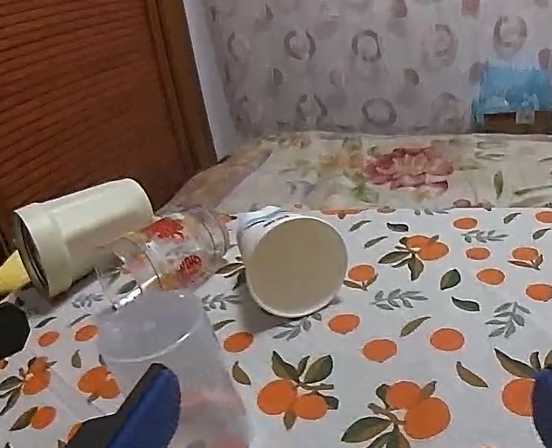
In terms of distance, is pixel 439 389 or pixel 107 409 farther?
pixel 107 409

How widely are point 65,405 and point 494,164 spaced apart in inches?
46.48

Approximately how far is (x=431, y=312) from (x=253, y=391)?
127mm

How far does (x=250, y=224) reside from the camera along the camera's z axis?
0.371 metres

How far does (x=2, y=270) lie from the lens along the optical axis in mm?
658

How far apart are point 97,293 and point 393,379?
11.57 inches

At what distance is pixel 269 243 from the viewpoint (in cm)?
31.6

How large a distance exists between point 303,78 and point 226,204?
1309mm

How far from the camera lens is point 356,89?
87.68 inches

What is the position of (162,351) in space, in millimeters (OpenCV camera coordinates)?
(-50, 54, 200)

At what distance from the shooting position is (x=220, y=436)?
0.727 ft

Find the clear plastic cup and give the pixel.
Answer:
[204, 390]

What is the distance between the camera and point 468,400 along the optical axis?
0.229 metres

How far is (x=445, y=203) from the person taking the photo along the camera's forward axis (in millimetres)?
1060

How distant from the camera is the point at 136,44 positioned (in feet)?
4.314

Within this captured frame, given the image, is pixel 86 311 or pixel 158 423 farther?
pixel 86 311

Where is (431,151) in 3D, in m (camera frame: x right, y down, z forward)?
(0.452, -0.216, 1.363)

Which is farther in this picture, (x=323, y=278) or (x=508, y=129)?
(x=508, y=129)
